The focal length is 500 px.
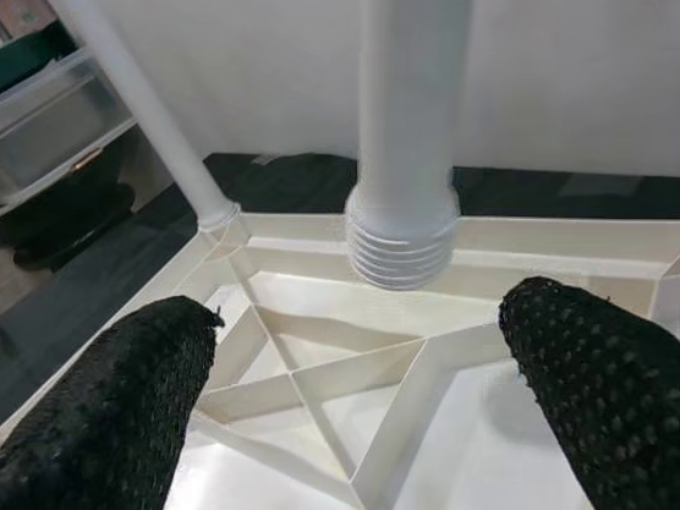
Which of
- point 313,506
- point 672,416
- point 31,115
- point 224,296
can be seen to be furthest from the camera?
point 31,115

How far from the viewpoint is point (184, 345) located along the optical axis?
0.283ft

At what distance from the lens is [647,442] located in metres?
0.064

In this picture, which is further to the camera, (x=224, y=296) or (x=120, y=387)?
(x=224, y=296)

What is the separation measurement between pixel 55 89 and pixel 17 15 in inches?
4.83

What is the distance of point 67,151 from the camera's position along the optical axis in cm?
85.9

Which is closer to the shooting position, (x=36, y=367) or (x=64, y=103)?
(x=36, y=367)

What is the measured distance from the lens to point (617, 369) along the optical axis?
2.81 inches

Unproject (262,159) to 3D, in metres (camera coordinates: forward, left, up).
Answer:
(0.725, 0.113, 0.138)

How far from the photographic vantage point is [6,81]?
811mm

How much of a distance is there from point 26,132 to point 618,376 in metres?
0.968

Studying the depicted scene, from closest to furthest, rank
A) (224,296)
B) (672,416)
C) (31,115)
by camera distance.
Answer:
1. (672,416)
2. (224,296)
3. (31,115)

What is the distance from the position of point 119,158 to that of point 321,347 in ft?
2.340

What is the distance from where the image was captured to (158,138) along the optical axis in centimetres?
48.0

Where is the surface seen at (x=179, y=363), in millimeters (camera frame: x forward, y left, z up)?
(83, 27, -18)

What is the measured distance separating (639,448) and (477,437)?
0.232m

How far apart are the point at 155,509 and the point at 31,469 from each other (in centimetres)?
2.3

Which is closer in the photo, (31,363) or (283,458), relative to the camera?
(283,458)

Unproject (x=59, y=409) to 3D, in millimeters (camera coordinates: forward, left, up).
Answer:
(61, 35, -19)

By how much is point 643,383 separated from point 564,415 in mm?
16

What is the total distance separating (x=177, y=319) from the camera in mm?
88

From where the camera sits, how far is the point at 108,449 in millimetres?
60

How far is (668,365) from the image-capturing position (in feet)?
0.223
